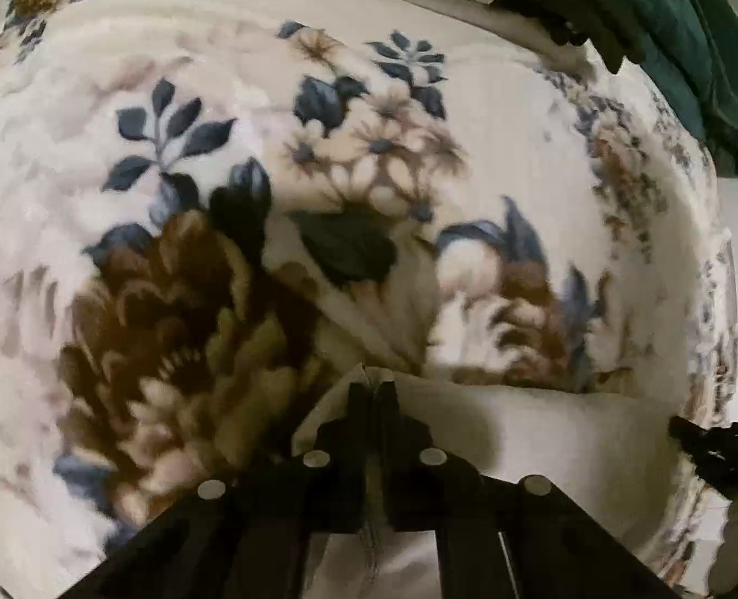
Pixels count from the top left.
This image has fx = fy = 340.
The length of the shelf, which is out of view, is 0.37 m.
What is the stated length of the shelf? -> It is 0.37 m.
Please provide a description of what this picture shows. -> A black two-fingered gripper is positioned over a plain pale cloth, which rests on a cream fabric printed with large brown and blue flowers.
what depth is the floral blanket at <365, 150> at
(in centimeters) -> 16.0 cm.
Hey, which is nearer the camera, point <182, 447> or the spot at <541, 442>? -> Point <182, 447>.
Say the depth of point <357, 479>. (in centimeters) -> 7.5 cm.
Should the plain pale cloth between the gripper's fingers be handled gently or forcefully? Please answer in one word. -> Gently
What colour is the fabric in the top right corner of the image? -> The fabric in the top right corner is dark teal green.
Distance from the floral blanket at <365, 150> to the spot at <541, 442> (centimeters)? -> 17.8 cm.
